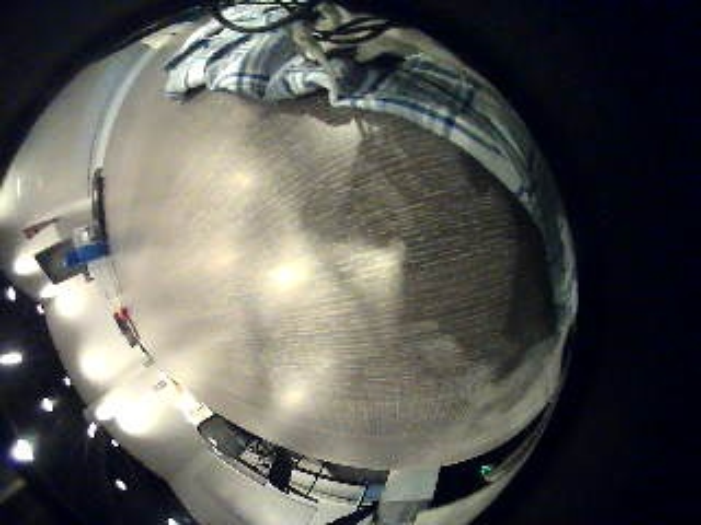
Question: Given 500 cm, is pixel (158,401) nearer the camera than that?
Options: No | Yes
Answer: Yes

Question: Quick one: pixel (143,283) nearer the lens than pixel (384,305)?
Options: No | Yes
Answer: No

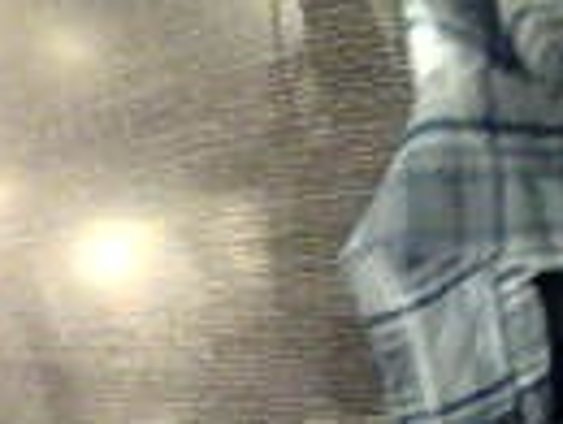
Question: Given 4 cm, is pixel (339,140) nearer the camera than that?
Options: No | Yes
Answer: No

